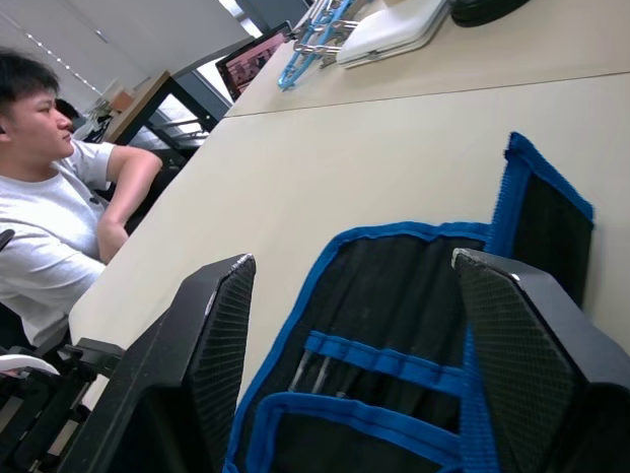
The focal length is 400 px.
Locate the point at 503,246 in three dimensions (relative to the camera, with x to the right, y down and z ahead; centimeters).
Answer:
(6.2, 0.3, 12.9)

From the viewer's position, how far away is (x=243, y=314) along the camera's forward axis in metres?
0.089

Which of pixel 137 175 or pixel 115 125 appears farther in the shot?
pixel 115 125

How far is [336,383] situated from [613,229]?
0.447 ft

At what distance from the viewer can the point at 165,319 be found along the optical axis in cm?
6.9

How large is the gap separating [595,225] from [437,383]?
9.0cm

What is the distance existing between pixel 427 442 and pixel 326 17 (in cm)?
53.5

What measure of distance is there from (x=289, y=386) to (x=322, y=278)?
6.8 cm

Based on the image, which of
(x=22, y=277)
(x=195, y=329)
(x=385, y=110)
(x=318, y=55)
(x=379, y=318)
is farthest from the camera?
(x=22, y=277)

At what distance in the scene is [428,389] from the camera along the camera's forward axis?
0.162 meters

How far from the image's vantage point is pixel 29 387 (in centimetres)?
21.6

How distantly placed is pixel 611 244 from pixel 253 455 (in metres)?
0.183

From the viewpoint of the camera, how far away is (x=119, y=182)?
3.030 ft

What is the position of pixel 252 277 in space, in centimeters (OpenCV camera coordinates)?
(-1.6, 1.0, 10.1)

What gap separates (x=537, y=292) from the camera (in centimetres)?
7.0

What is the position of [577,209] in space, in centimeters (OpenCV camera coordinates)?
(10.2, -1.0, 15.2)

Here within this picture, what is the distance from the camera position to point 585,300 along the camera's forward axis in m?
0.145

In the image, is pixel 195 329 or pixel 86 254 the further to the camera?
pixel 86 254

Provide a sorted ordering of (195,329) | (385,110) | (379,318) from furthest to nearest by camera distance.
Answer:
(385,110)
(379,318)
(195,329)

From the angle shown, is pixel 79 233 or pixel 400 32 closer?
pixel 400 32

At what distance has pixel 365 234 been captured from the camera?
248 mm

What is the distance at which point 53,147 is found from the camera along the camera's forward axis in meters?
0.883

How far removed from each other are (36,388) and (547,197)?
0.883 ft
